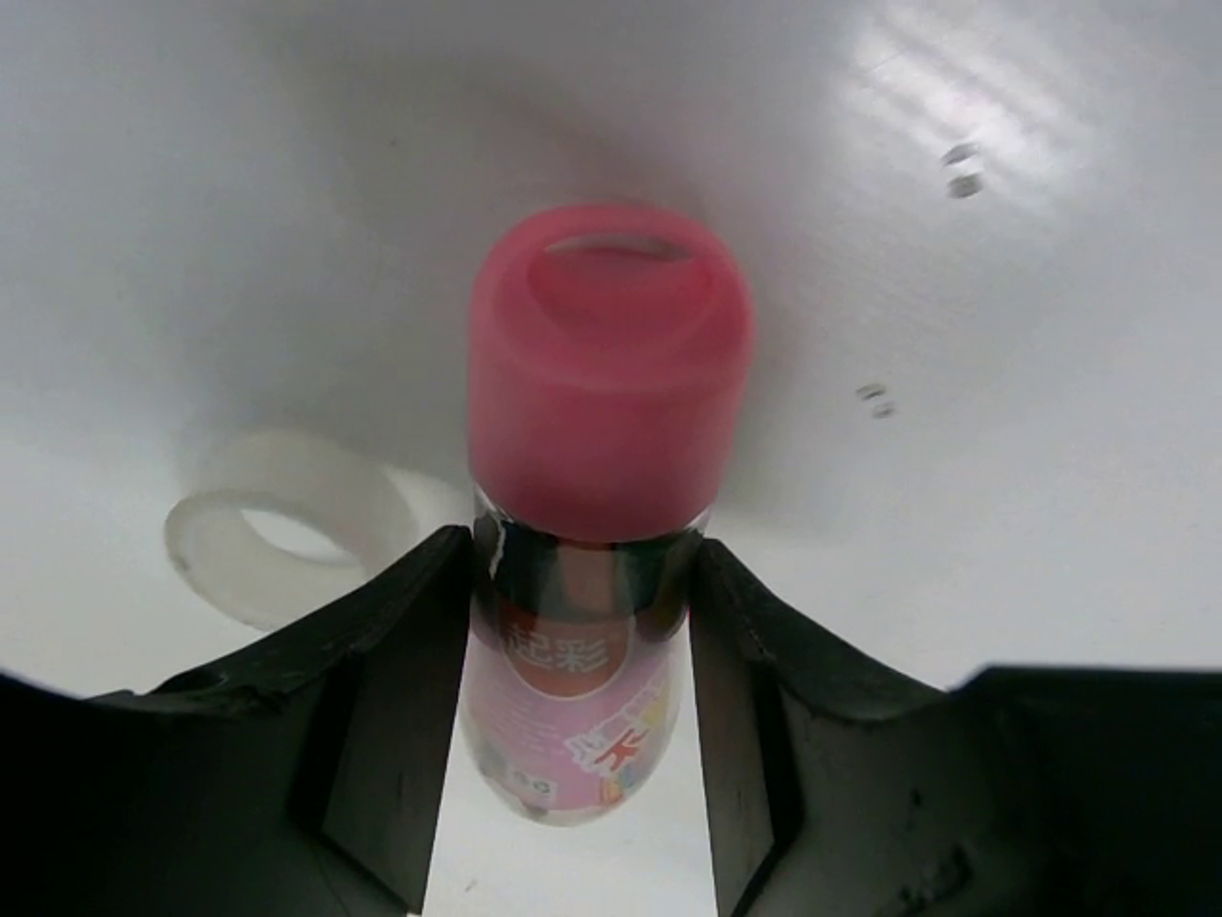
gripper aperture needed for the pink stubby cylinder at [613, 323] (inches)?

Maybe 1.6 in.

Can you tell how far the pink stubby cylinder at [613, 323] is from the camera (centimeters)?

Looks like 11.7 cm.

